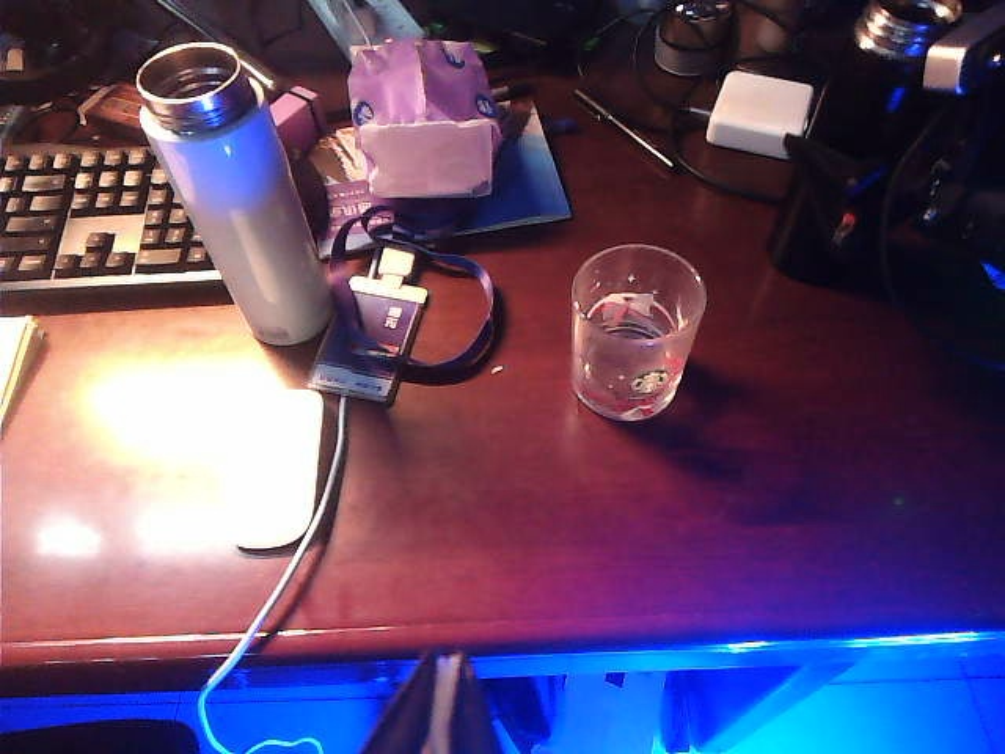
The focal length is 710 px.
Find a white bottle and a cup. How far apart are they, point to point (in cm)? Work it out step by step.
White bottle: at (208, 124), depth ≈ 37.1 cm
Cup: at (636, 291), depth ≈ 45.5 cm
Gap across the image ≈ 24.8 cm
Depth gap = 45.5 − 37.1 = 8.4 cm
Distance = √(gap across the image² + depth gap²) = √(24.8² + 8.4²) = 26.2 cm
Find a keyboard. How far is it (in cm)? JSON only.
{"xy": [91, 219], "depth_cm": 55.7}
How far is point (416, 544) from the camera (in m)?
0.433
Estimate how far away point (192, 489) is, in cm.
45.8
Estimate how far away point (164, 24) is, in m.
0.709
